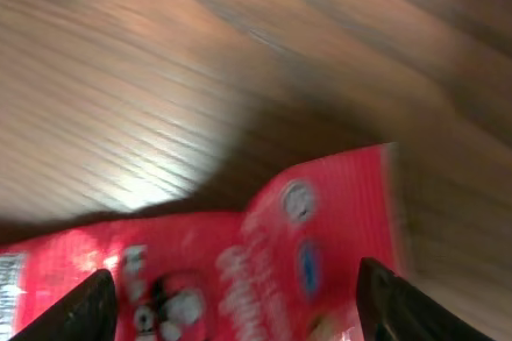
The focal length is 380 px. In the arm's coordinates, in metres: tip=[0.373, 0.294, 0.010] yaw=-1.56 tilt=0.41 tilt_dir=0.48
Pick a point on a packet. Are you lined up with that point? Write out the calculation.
Packet: pixel (235, 281)
Going straight down, the gripper lands at: (227, 296)
Error right in the picture ≈ 0.002 m
Error up in the picture ≈ 0.004 m
Picture right, in the arm's axes = (cos(yaw), sin(yaw)) = (cos(-1.56), sin(-1.56)) = (0.011, -1.000)
Picture up, in the arm's axes = (-sin(yaw), cos(yaw)) = (1.000, 0.011)
Move = error right * picture right + error up * picture up = 0.002 * (0.011, -1.000) + 0.004 * (1.000, 0.011) = (0.004, -0.002) m
Goal = tip + move = (0.373, 0.294) + (0.004, -0.002) = (0.377, 0.292) m
Distance to move = sqrt(0.004^2 + (-0.002)^2) = 0.004 m
Lined up (within 0.02 m)? 0.004 < 0.02, so yes
